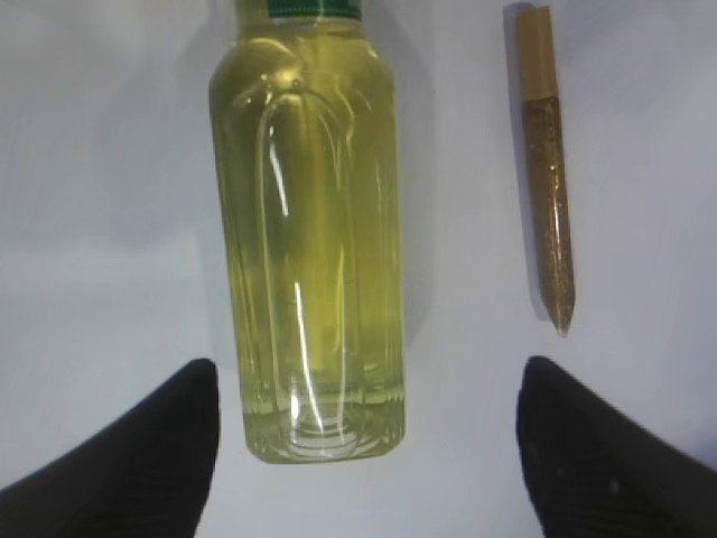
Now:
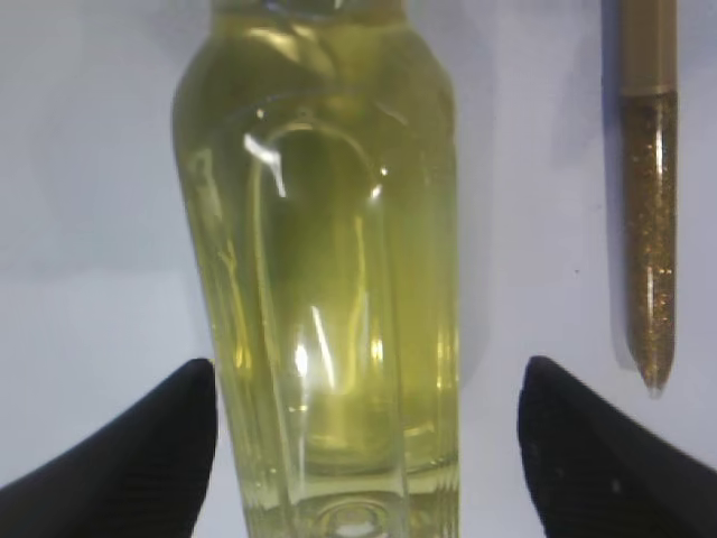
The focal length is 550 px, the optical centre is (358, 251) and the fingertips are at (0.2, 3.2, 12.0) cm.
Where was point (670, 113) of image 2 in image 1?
[554, 113]
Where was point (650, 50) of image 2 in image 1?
[537, 68]
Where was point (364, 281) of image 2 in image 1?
[334, 226]
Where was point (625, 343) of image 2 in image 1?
[538, 295]
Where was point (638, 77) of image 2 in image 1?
[532, 88]
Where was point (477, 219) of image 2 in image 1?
[423, 194]
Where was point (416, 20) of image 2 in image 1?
[372, 40]
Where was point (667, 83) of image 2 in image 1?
[551, 90]
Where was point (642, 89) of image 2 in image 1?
[535, 95]
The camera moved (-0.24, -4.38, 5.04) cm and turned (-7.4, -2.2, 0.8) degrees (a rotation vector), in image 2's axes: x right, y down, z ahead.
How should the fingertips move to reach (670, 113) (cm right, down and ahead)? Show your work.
Match in image 1: (554, 113)
Lens distortion: small
Corrected for the turn = (554, 113) rotated by (7.4, 2.2, -0.8) degrees = (585, 29)
Shift in x = 585 - 670 = -85 px
Pixels from centre = 585 - 358 = 227 px
Depth = (focal length * move right - pixels from centre * move ahead) / shift = (550 * (-0.24) - 227 * 5.04) / (-85) = (-132 - 1144.08) / (-85) = -1276.08 / (-85) = 15.0 cm
Right of the camera ~ 8.4 cm
Down from the camera ~ -3.7 cm
From the fingertips = (right, down, depth) - fingertips = (8.4, -3.7, 15.0) - (0.2, 3.2, 12.0) = (8.2, -6.9, 3.0) cm
Between the fingers? no
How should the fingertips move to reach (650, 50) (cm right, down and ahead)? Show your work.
Match in image 1: (537, 68)
Lens distortion: small
Corrected for the turn = (537, 68) rotated by (7.4, 2.2, -0.8) degrees = (568, -21)
Shift in x = 568 - 650 = -82 px
Pixels from centre = 568 - 358 = 210 px
Depth = (focal length * move right - pixels from centre * move ahead) / shift = (550 * (-0.24) - 210 * 5.04) / (-82) = (-132 - 1058.4) / (-82) = -1190.4 / (-82) = 14.5 cm
Right of the camera = (x - centre x) * depth / focal length = (650 - 358) * 14.5 / 550 = 7.7 cm
Down from the camera = (y - centre y) * depth / focal length = (50 - 251) * 14.5 / 550 = -5.3 cm
From the fingertips = (right, down, depth) - fingertips = (7.7, -5.3, 14.5) - (0.2, 3.2, 12.0) = (7.5, -8.5, 2.5) cm
Between the fingers? no
